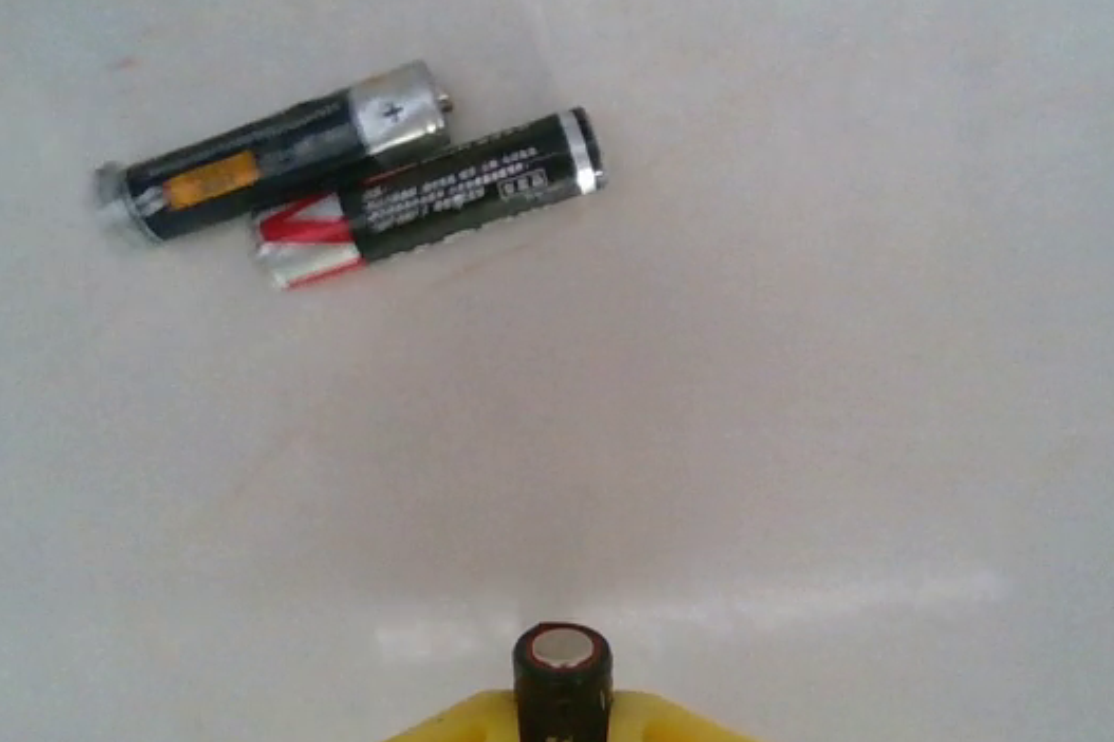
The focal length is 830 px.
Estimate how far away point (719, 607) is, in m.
0.122
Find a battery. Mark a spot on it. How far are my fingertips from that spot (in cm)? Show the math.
Where the fingertips would meet: at (566, 739), depth ≈ 9.4 cm
Battery: at (385, 123), depth ≈ 9.5 cm
Ahead = object depth − fingertip depth = 9.5 − 9.4 = 0.1 cm
Right of the fingertips ≈ -2.1 cm
Down from the fingertips ≈ -7.0 cm
Straight-line distance = √(ahead² + right² + down²) = √(0.1² + (-2.1)² + (-7.0)²) = 7.3 cm
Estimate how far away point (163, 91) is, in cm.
10.1
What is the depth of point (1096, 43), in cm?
10.3
